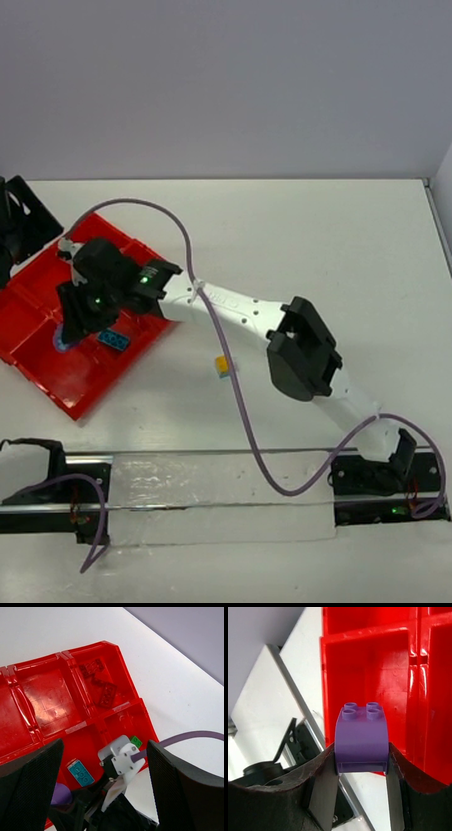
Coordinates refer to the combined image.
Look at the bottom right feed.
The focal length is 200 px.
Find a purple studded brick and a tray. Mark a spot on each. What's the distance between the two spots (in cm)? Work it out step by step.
Purple studded brick: at (362, 735), depth ≈ 12.5 cm
Tray: at (371, 661), depth ≈ 27.7 cm
Gap in the image plane ≈ 9.2 cm
Depth gap = 27.7 − 12.5 = 15.2 cm
Straight-line distance = √(gap in the image plane² + depth gap²) = √(9.2² + 15.2²) = 17.8 cm
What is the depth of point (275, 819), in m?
0.055
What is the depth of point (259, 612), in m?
0.367
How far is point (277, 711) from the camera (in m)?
0.439
